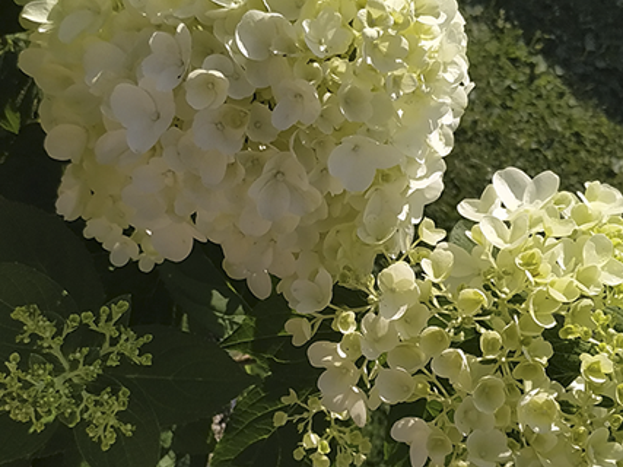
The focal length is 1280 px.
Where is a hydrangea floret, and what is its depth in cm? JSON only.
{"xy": [253, 85], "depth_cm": 49.2}
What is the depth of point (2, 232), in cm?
56.9
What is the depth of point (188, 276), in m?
0.641
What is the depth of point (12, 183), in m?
0.631
